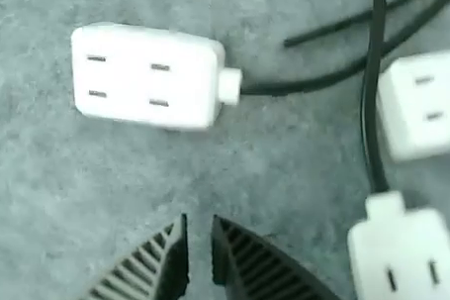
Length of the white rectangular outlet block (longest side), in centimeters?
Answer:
5.7 centimetres
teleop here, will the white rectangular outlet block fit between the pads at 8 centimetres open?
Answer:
Yep
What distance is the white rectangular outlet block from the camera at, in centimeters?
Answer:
14.8 centimetres
